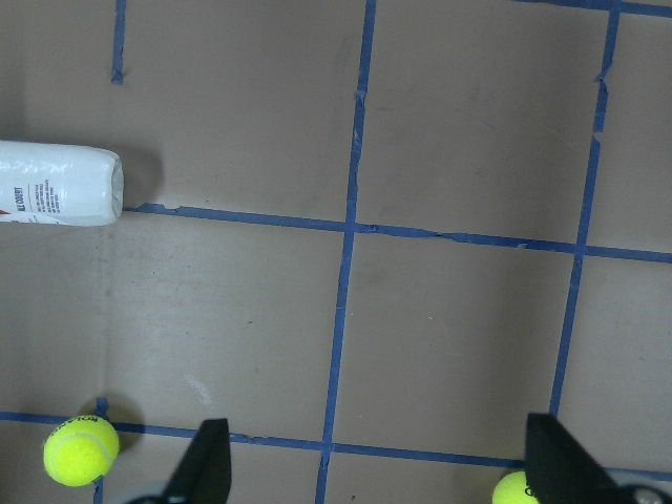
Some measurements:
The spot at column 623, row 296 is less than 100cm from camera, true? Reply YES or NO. YES
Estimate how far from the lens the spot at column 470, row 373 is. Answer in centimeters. The depth is 51.0cm.
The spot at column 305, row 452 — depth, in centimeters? Maybe 52.2cm.
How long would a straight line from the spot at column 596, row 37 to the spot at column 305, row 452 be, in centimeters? ~51.4cm
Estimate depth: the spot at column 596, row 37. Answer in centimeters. Around 46.7cm.
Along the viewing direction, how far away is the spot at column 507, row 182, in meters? That's 0.485m.
